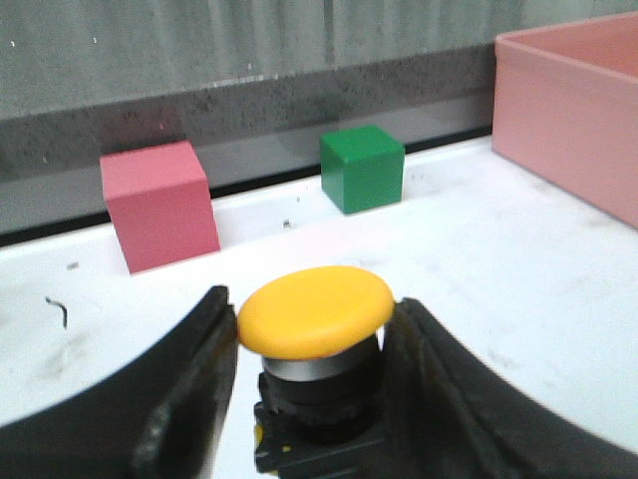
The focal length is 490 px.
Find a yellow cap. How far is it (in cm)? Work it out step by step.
Position in the image: (313, 313)
Endpoints: (238, 327), (393, 299)
Apparent size = √((393 - 238)² + (327 - 299)²) = 158 px
True size ≈ 3.6 cm
Depth = focal length × true size / apparent size = 490 × 3.6 / 158 = 11.2 cm
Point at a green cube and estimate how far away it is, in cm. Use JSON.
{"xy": [362, 159], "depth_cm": 34.5}
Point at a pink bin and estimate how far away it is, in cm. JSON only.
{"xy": [565, 107], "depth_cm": 35.5}
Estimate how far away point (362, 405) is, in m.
0.109
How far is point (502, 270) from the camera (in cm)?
30.8
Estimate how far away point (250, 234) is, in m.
0.352
